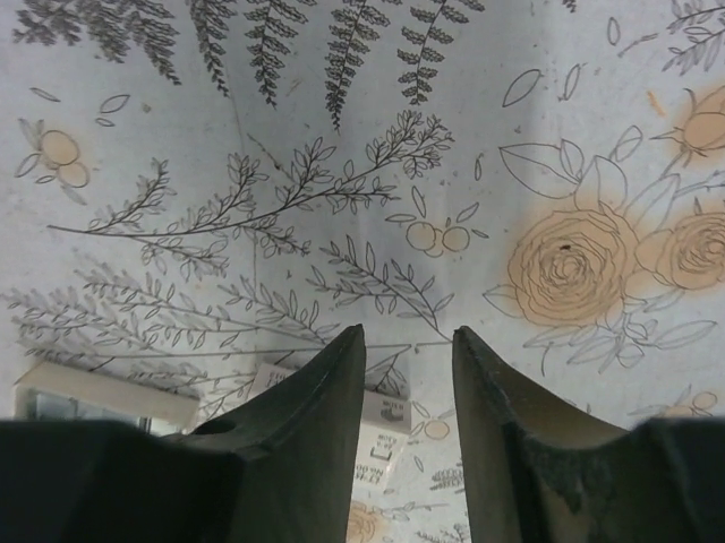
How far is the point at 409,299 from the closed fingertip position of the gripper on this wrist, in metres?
0.014

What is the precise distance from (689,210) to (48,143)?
0.610ft

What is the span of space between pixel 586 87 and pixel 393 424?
0.119 metres

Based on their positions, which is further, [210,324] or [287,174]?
[210,324]

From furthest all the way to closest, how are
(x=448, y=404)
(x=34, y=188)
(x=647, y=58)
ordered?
(x=448, y=404) → (x=34, y=188) → (x=647, y=58)

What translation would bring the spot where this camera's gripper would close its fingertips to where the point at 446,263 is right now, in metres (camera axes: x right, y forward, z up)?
(0.012, 0.002, 0.023)

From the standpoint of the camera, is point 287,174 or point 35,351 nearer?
point 287,174

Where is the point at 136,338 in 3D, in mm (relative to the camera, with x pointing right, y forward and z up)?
(-75, 172, -23)

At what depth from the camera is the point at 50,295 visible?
16.7 centimetres

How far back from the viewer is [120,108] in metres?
0.139

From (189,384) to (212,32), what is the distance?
115 millimetres

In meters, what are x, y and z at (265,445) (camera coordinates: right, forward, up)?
(-0.012, 0.063, -0.022)

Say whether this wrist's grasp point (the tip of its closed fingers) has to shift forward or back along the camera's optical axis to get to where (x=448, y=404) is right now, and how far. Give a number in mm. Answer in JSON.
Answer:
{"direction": "forward", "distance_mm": 26}

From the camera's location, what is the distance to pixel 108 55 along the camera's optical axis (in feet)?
0.439

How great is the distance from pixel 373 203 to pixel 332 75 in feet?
0.119

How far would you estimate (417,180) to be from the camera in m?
0.141

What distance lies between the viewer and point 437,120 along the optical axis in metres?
0.133

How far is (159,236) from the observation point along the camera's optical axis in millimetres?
155

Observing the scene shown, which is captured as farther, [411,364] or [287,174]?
[411,364]

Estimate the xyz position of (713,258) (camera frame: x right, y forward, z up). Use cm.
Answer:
(11.0, 14.3, 0.4)

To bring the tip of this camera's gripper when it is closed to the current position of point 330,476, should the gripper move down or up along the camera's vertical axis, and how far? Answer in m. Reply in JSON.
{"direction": "down", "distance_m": 0.017}

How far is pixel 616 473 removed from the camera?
0.036 m

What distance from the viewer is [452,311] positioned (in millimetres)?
158

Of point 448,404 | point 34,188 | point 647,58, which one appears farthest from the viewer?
point 448,404

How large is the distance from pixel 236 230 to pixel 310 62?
5.3 centimetres

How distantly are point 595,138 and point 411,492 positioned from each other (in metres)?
0.149

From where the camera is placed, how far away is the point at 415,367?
0.169 meters
